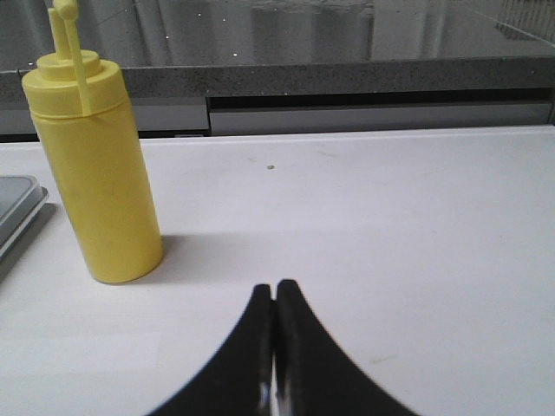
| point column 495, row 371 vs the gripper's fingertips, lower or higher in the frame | lower |
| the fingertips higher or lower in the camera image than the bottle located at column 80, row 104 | lower |
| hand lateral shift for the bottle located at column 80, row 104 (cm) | left: 12 |
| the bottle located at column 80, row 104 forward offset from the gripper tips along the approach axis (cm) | 17 |
